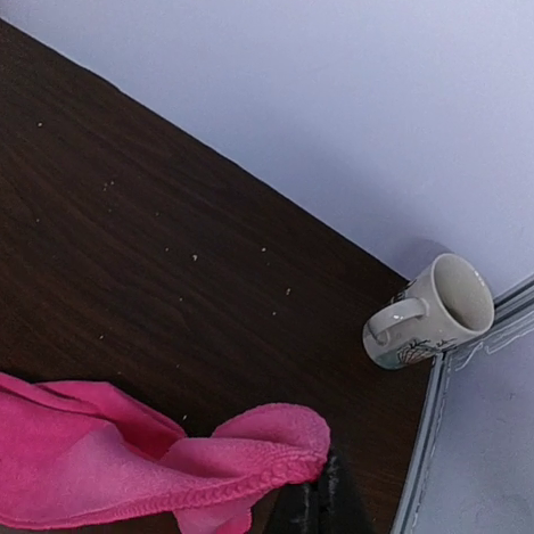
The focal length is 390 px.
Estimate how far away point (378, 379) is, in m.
0.44
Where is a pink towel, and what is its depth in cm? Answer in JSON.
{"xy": [52, 454], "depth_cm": 22.5}
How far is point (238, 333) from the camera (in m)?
0.39
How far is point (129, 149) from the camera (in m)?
0.44
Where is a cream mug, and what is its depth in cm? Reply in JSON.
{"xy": [422, 328], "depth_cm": 36.6}
